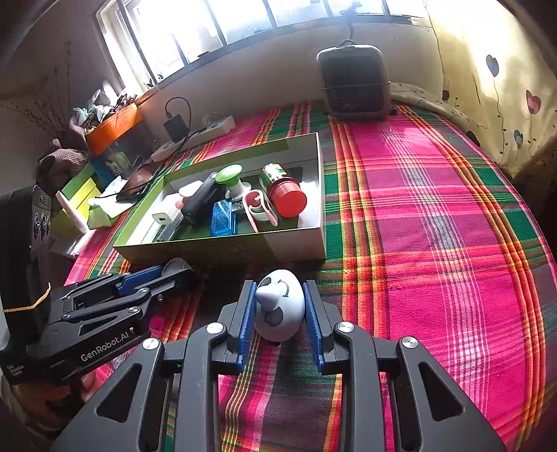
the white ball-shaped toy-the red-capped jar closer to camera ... The white ball-shaped toy
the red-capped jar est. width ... 28 mm
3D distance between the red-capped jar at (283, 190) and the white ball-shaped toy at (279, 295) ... 96 mm
